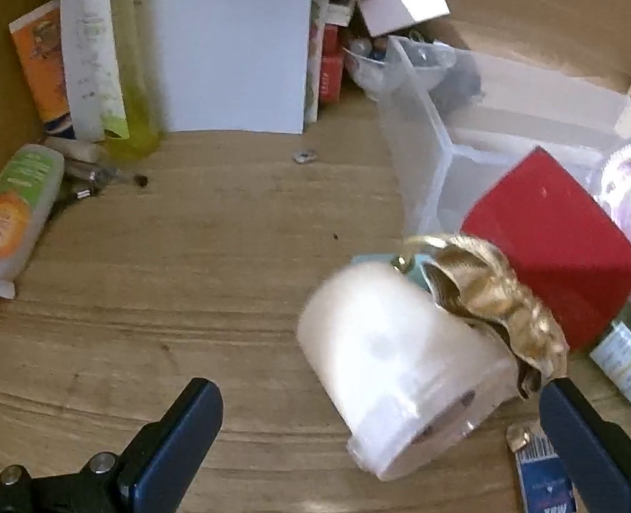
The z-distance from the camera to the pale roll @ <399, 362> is 0.11 m.
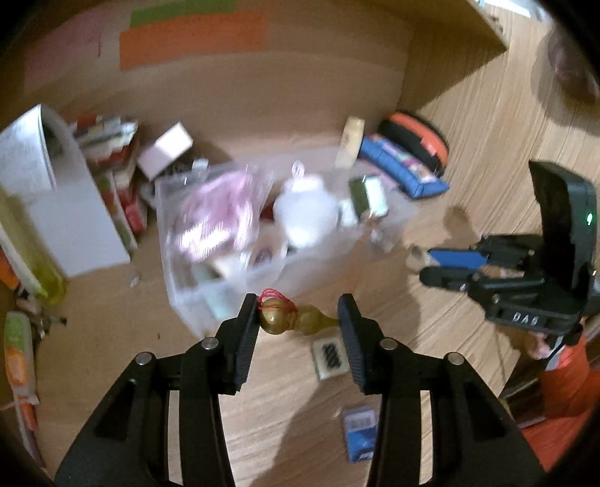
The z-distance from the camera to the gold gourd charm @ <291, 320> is 0.12 m.
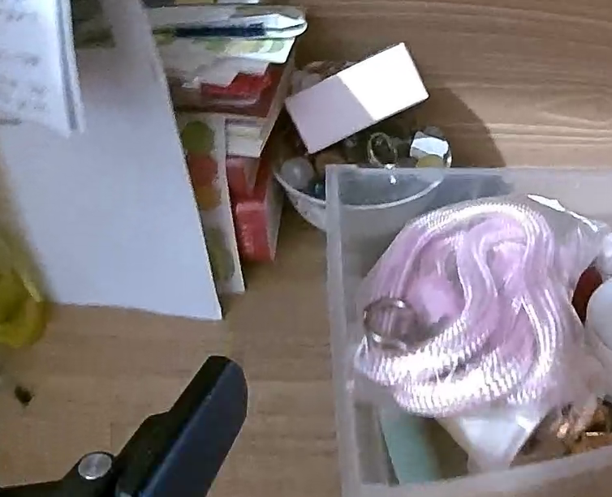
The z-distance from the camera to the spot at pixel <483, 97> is 0.31 m.
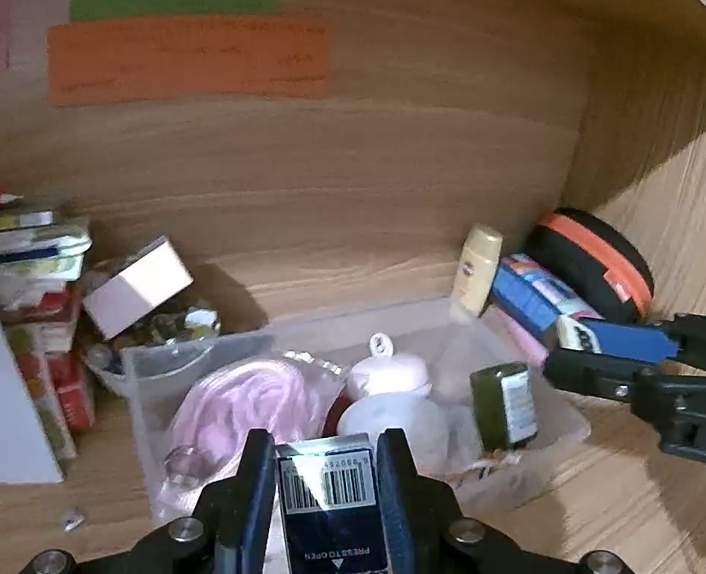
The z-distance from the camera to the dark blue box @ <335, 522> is 0.11 m.
